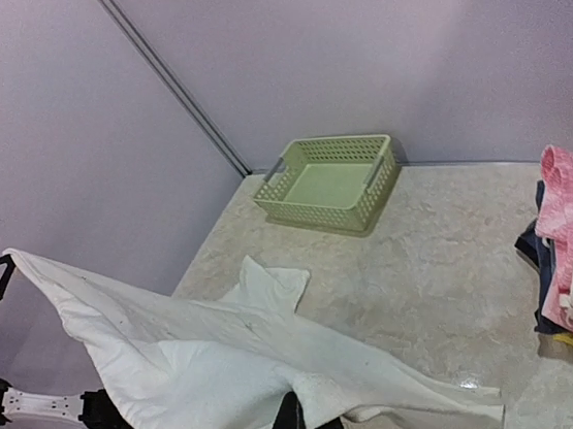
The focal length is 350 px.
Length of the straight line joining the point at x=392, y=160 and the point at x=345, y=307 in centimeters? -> Approximately 33.1 cm.
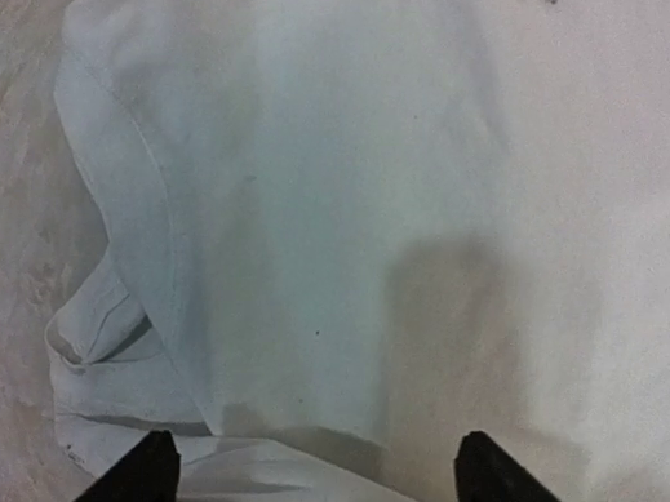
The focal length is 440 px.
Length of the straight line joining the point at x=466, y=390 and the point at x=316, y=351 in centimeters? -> Approximately 5.2 cm.
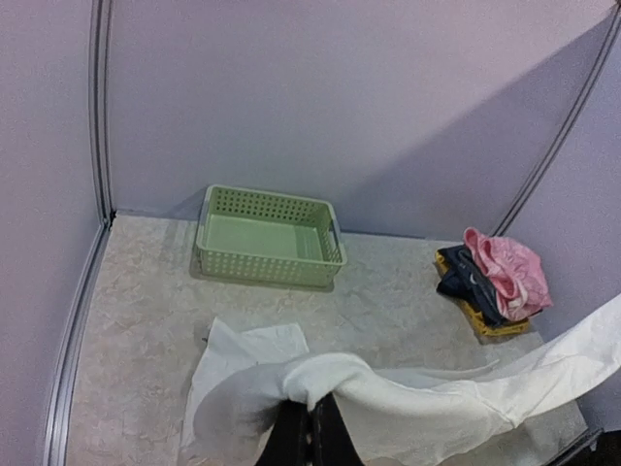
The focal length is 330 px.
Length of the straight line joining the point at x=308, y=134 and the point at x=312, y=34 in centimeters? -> Approximately 21.4 cm.
